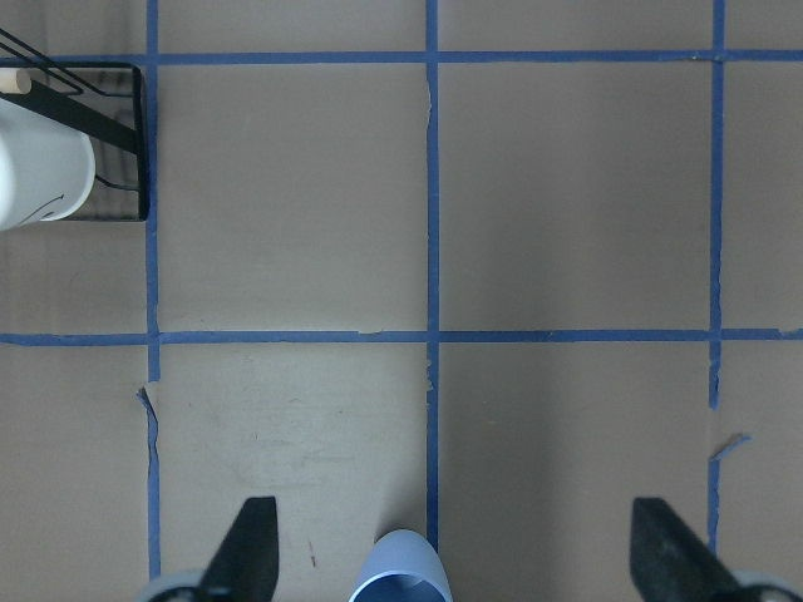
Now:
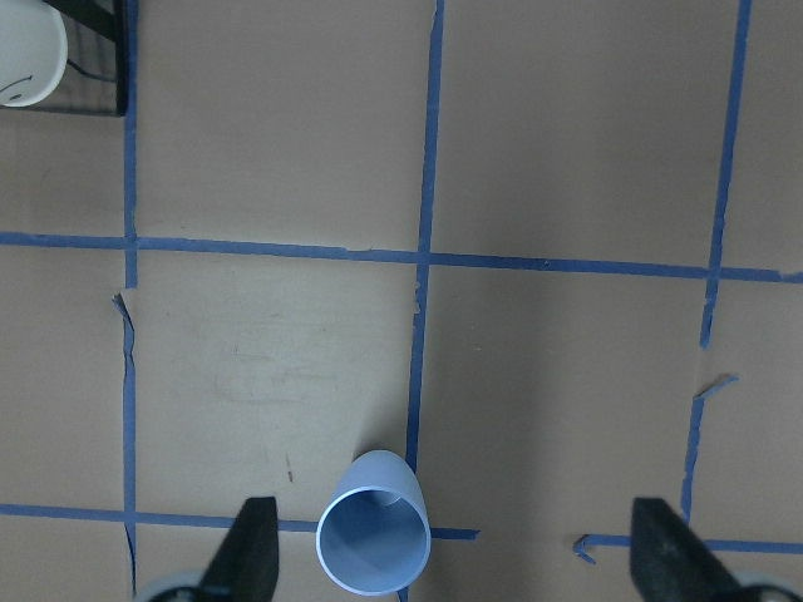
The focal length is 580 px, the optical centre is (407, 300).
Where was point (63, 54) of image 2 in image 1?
[91, 173]
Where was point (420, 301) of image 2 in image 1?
[433, 378]
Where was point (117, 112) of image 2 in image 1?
[139, 217]
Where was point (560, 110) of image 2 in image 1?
[552, 191]
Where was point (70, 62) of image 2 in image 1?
[97, 176]
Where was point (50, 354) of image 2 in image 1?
[77, 450]
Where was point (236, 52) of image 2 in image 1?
[248, 156]
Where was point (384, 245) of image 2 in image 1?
[394, 326]
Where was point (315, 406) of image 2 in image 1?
[335, 488]
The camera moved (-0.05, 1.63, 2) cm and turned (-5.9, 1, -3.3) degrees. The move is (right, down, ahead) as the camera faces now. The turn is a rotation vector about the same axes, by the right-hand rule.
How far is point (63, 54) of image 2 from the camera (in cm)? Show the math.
In image 1: (91, 173)
Lens distortion: small
Without the rotation = (91, 173) rotated by (5.9, -1, 3.3) degrees = (78, 88)
Parallax in y = 88 − 54 = 34 px
Pixels from centre = 88 − 300 = -212 px
Depth = (focal length × move down − pixels from centre × move ahead) ÷ parallax = (580 × 1.63 − (-212) × 2) ÷ 34 = (945.4 − (-424)) ÷ 34 = 1369.4 ÷ 34 = 40.3 cm
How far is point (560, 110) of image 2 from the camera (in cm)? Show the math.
In image 1: (552, 191)
Lens distortion: small
Without the rotation = (552, 191) rotated by (5.9, -1, 3.3) degrees = (553, 137)
Parallax in y = 137 − 110 = 27 px
Pixels from centre = 137 − 300 = -163 px
Depth = (focal length × move down − pixels from centre × move ahead) ÷ parallax = (580 × 1.63 − (-163) × 2) ÷ 27 = (945.4 − (-326)) ÷ 27 = 1271.4 ÷ 27 = 47.1 cm
